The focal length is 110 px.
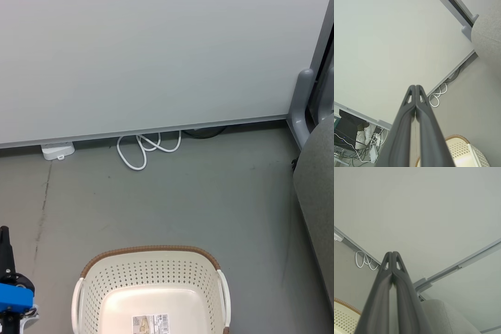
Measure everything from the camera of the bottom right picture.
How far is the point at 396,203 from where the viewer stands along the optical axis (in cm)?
60.9

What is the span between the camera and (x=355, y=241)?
702mm

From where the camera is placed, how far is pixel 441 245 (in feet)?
2.603

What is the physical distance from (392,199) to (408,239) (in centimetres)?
26.6

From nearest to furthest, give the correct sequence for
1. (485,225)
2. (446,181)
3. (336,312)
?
(336,312) → (446,181) → (485,225)

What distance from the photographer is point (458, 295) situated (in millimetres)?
1107

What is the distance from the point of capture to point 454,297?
1120 mm

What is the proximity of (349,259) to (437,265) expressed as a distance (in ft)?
2.063

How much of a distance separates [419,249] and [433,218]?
0.223 m

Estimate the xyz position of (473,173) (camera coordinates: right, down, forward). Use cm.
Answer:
(27.0, -37.4, 58.1)

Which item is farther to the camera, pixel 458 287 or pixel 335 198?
pixel 458 287

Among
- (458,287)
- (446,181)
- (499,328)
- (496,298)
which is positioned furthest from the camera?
(499,328)

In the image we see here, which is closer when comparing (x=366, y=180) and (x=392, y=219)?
(x=366, y=180)

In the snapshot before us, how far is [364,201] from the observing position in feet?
1.897

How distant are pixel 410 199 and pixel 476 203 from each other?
14.04 inches

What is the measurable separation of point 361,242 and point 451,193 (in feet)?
2.002

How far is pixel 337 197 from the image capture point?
0.545 meters

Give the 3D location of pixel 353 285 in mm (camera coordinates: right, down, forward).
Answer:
(-368, 206, 610)

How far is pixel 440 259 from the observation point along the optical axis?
857 millimetres

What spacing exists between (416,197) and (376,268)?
596 millimetres

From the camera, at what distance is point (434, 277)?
3.133 ft

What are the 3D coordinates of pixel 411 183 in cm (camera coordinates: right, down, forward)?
(-2.7, -34.0, 56.8)
